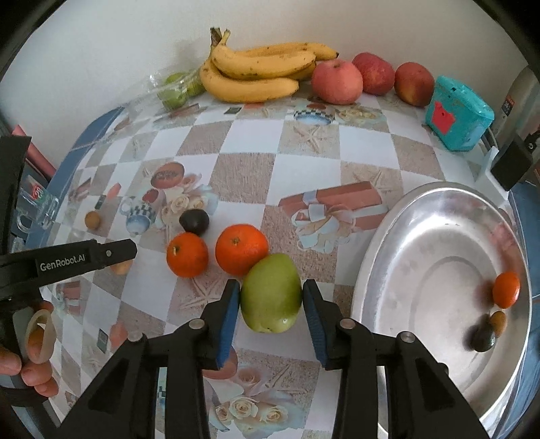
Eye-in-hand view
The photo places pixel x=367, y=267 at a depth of 12 centimetres.
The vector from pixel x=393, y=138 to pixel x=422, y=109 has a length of 14 centimetres.
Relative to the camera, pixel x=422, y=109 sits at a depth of 23 centimetres.
